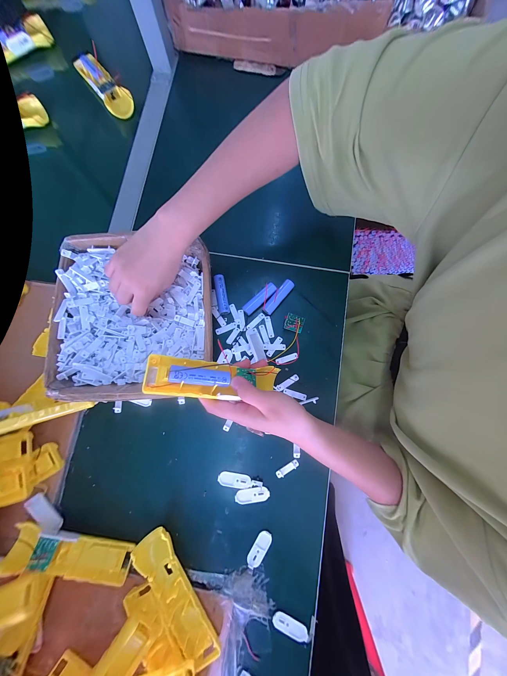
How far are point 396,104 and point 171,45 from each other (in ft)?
1.781

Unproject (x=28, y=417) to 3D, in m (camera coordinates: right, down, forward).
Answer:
(-0.293, 0.104, 0.284)

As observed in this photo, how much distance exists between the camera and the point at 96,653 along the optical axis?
28.6 centimetres

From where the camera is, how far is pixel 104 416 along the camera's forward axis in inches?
13.62

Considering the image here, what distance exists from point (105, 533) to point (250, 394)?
0.316m

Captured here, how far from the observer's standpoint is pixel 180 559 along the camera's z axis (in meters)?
0.311

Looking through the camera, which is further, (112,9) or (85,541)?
(112,9)

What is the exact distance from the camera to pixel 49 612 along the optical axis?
0.315 meters

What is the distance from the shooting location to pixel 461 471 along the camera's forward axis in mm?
204

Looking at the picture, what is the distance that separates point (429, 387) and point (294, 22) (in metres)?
0.649

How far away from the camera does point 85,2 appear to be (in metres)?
0.515

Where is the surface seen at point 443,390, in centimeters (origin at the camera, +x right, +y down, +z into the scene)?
(19.7, 5.4, 22.6)

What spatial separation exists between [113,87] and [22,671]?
92.9cm

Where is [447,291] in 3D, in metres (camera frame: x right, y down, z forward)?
(0.196, -0.047, 0.220)

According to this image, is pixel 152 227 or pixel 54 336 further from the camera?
pixel 54 336

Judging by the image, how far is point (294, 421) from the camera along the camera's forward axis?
0.244 m

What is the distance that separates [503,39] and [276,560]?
55.4 centimetres

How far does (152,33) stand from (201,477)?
79.4 centimetres

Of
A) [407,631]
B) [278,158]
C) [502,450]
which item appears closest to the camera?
[502,450]

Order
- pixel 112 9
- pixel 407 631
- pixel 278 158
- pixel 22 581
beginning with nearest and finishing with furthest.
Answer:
1. pixel 278 158
2. pixel 22 581
3. pixel 112 9
4. pixel 407 631

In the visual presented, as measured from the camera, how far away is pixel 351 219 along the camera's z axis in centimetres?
35.9

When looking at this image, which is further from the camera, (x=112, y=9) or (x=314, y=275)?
(x=112, y=9)

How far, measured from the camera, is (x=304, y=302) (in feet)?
1.236
